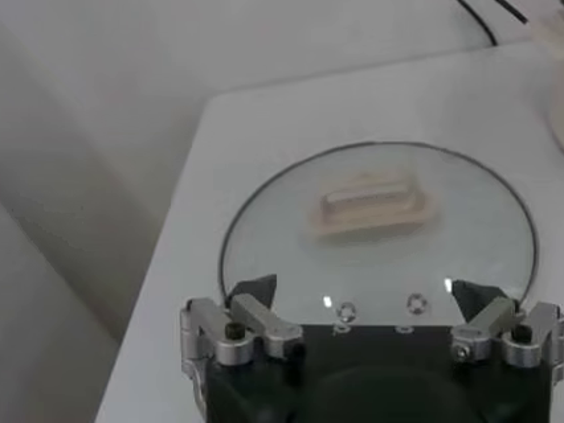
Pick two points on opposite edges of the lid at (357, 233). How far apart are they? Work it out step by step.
Real size ≈ 28.4 cm
Opposite edges: (227, 233), (534, 233)
Apparent size = 534 - 227 = 307 px
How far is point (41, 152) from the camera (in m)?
0.70
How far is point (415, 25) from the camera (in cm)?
64.7
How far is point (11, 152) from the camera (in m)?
0.69
